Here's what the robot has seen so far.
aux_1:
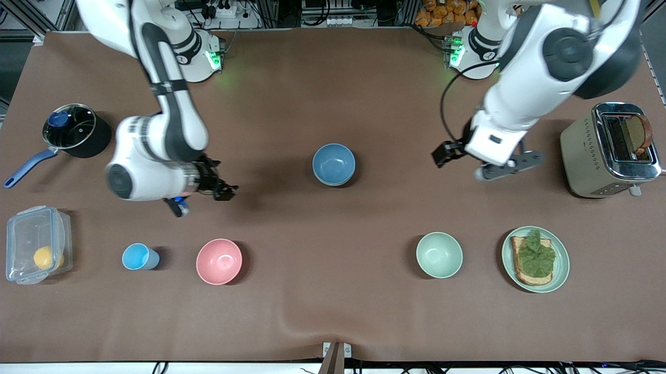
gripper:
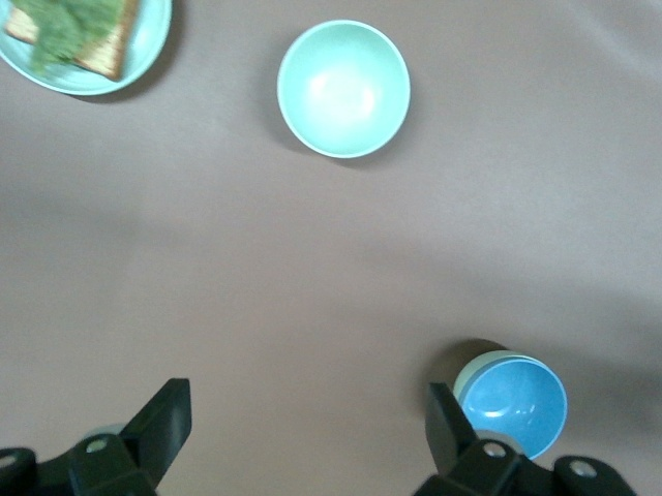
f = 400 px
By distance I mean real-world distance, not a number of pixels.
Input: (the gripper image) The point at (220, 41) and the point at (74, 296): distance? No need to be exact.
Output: 14 inches
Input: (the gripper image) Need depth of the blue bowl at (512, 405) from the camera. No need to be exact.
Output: 21 inches
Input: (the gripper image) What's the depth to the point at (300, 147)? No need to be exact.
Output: 19 inches
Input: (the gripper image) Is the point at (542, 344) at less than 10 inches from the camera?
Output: nope
